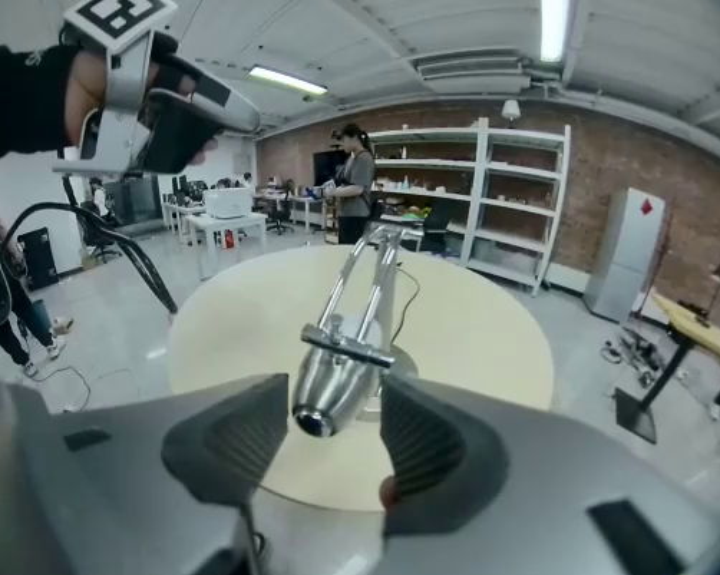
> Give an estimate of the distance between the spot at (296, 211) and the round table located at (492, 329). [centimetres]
515.6
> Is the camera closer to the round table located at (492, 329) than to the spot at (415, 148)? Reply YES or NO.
YES
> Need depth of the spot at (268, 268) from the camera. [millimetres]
697
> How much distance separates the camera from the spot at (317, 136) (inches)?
152.7
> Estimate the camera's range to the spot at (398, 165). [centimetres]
294.6
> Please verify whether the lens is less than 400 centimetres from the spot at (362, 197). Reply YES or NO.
YES
